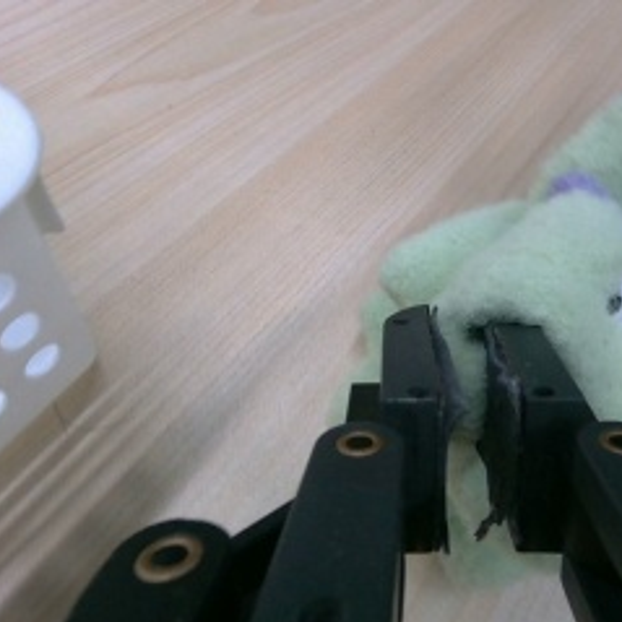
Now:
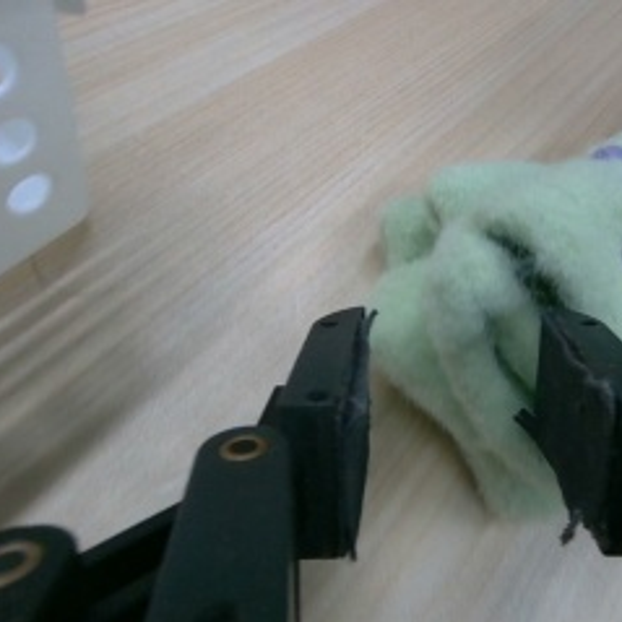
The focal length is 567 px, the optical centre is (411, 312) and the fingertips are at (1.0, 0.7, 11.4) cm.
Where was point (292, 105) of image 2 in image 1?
[268, 220]
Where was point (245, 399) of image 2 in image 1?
[243, 504]
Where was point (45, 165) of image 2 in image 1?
[51, 337]
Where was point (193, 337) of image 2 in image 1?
[194, 453]
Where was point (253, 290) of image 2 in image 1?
[243, 401]
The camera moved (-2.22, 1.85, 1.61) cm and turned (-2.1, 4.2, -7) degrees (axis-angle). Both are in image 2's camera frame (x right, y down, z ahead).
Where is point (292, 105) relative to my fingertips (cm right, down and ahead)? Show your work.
Match in image 1: (268, 220)
Lens distortion: small
Corrected for the turn = (268, 220) rotated by (2.1, -4.2, 7) degrees = (236, 177)
Shift in y = 177 - 105 = 72 px
Pixels from centre = 177 - 312 = -135 px
Depth = (focal length × move down - pixels from centre × move ahead) / shift = (567 × 1.85 - (-135) × 1.61) / 72 = (1048.95 - (-217.35)) / 72 = 1266.3 / 72 = 17.6 cm
Right of the camera = (x - centre x) × depth / focal length = (292 - 411) × 17.6 / 567 = -3.7 cm
Down from the camera = (y - centre y) × depth / focal length = (105 - 312) × 17.6 / 567 = -6.4 cm
From the fingertips = (right, down, depth) - fingertips = (-3.7, -6.4, 17.6) - (1.0, 0.7, 11.4) = (-4.7, -7.1, 6.2) cm
Between the fingers? no
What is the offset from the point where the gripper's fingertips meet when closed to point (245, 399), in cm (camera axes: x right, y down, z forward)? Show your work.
Match in image 1: (243, 504)
Lens distortion: small
Corrected for the turn = (243, 504) rotated by (2.1, -4.2, 7) degrees = (177, 461)
Shift in x = 177 - 245 = -68 px
Pixels from centre = 177 - 411 = -234 px
Depth = (focal length × move right - pixels from centre × move ahead) / shift = (567 × (-2.22) - (-234) × 1.61) / (-68) = (-1258.74 - (-376.74)) / (-68) = -882 / (-68) = 13.0 cm
Right of the camera = (x - centre x) × depth / focal length = (245 - 411) × 13.0 / 567 = -3.8 cm
Down from the camera = (y - centre y) × depth / focal length = (399 - 312) × 13.0 / 567 = 2.0 cm
From the fingertips = (right, down, depth) - fingertips = (-3.8, 2.0, 13.0) - (1.0, 0.7, 11.4) = (-4.8, 1.3, 1.6) cm
Between the fingers? maybe
